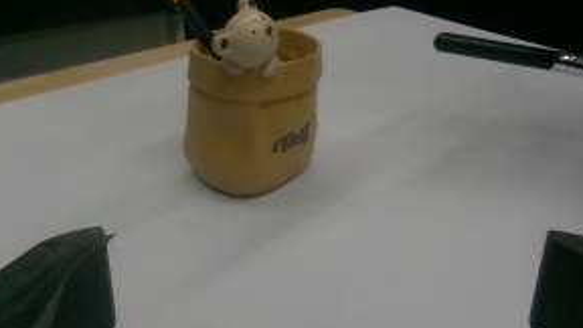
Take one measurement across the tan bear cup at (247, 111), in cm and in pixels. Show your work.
Physical span ≈ 7.4 cm
Opposite edges: (188, 108), (315, 115)
Span in pixels = √((315 - 188)² + (115 - 108)²) = 127 px
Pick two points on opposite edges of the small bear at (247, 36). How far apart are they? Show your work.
Physical span ≈ 3.0 cm
Opposite edges: (215, 36), (278, 36)
Span in pixels = 278 - 215 = 63 px
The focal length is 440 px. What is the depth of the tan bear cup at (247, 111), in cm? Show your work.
Depth = focal length · physical span / span in pixels = 440 · 7.4 / 127 = 25.6 cm
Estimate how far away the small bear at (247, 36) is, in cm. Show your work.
Depth = focal length · physical span / span in pixels = 440 · 3.0 / 63 = 21.0 cm
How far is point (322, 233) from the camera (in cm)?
24.2
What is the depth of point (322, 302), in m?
0.20
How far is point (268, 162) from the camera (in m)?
0.25
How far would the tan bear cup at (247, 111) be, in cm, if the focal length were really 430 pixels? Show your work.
Depth = focal length · physical span / span in pixels = 430 · 7.4 / 127 = 25.1 cm
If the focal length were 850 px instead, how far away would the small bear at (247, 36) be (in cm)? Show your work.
Depth = focal length · physical span / span in pixels = 850 · 3.0 / 63 = 40.5 cm
